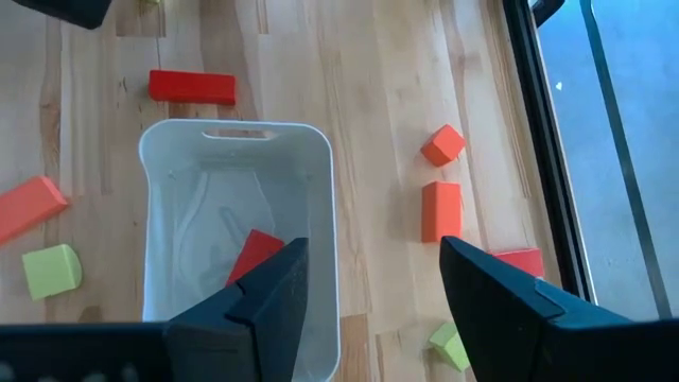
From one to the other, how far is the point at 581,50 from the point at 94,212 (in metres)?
2.053

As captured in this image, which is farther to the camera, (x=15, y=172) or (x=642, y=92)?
(x=642, y=92)

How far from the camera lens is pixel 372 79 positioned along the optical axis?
381 mm

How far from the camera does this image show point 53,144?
0.966 ft

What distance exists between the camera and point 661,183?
164.0 cm

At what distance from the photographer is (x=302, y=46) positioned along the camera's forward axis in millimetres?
368

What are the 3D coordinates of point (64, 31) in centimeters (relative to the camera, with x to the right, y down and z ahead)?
(-25.9, -14.8, 31.2)

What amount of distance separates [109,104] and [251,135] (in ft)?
0.428

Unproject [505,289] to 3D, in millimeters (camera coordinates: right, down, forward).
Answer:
(32, 20, 69)

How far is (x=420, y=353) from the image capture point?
0.343 metres

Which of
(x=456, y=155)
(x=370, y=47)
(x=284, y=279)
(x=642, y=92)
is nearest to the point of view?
(x=284, y=279)

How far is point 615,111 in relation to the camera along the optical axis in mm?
1640

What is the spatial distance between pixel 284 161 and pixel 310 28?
15.9cm

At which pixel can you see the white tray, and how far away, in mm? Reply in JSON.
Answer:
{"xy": [308, 202], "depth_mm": 338}

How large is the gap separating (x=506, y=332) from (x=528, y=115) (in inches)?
16.78

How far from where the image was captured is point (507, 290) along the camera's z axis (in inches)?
2.71

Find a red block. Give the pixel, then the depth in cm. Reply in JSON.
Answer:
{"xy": [253, 255], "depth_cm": 30.8}

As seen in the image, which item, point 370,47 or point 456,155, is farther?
point 370,47

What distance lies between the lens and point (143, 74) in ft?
1.060
